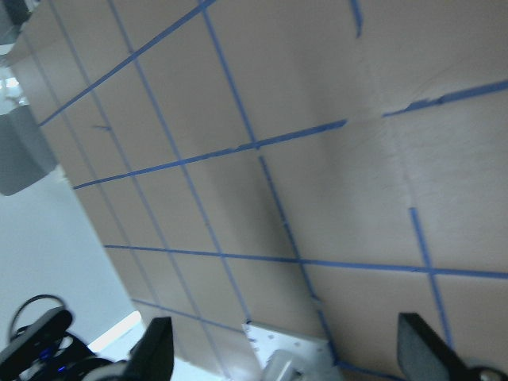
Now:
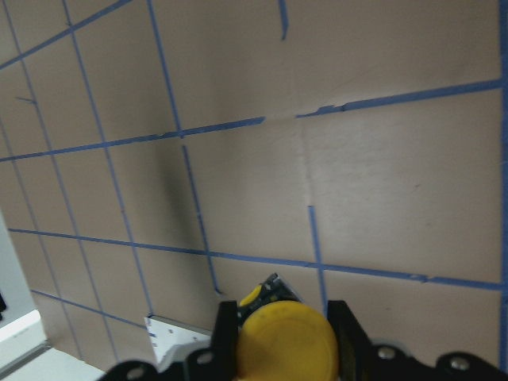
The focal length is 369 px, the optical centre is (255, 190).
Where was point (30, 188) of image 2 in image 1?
[118, 208]
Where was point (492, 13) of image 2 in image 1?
out of view
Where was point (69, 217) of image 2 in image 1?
[157, 232]
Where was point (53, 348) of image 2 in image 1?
hidden
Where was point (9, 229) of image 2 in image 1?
[104, 246]
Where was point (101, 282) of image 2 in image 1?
[195, 290]
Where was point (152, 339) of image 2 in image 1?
[252, 344]
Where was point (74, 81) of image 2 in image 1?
[143, 105]
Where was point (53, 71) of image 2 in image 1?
[123, 98]
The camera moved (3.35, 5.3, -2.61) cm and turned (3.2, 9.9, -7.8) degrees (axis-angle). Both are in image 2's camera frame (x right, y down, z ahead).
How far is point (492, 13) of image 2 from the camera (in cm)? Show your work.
In image 1: out of view, so can't triangulate
Estimated depth ≈ 36.9 cm
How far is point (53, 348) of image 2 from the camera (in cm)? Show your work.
In image 1: hidden, so can't triangulate
Estimated depth ≈ 140.8 cm
